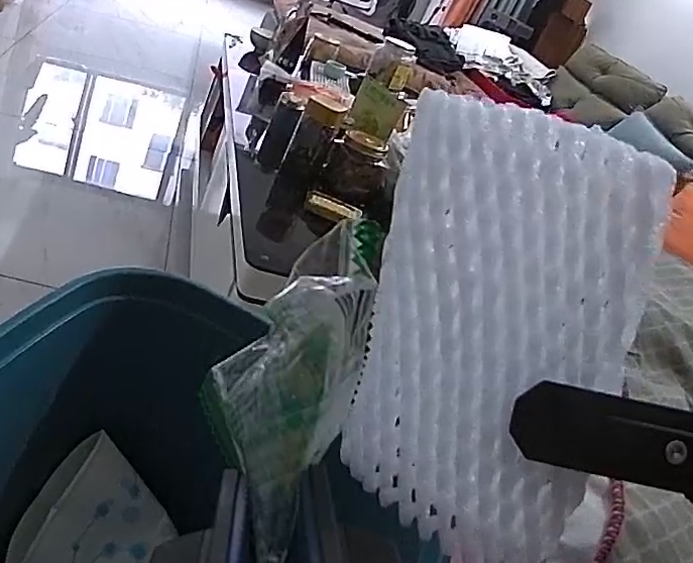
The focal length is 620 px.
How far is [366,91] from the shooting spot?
1167 mm

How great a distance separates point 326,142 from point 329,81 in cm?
48.4

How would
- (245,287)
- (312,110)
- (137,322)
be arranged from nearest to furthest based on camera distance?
1. (137,322)
2. (245,287)
3. (312,110)

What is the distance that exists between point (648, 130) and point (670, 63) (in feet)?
2.468

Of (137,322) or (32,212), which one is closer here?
(137,322)

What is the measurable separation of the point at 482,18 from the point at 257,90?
93.73 inches

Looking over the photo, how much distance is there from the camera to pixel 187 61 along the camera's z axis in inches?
97.44

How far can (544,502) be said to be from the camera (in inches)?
5.56

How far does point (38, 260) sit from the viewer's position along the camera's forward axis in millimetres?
1152

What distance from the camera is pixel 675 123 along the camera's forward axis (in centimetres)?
212.3

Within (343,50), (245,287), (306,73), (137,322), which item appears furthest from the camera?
(343,50)

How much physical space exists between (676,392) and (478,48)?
8.856 feet

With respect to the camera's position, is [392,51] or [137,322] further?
[392,51]

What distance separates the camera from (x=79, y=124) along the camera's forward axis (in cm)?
168.8

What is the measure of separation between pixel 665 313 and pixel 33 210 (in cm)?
131.9

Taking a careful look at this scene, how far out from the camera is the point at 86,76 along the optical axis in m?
1.987

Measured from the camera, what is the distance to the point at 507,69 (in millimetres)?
2623

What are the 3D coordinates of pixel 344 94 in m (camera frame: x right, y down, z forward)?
(0.001, -0.385, 1.240)

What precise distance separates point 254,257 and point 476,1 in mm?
2961

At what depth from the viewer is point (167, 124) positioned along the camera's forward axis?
190.5 centimetres

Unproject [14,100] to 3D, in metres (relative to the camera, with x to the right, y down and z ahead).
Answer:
(-1.000, -0.579, 1.658)

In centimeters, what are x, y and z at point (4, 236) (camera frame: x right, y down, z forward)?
(-71.3, -10.6, 116.5)

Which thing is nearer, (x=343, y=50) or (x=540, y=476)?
(x=540, y=476)
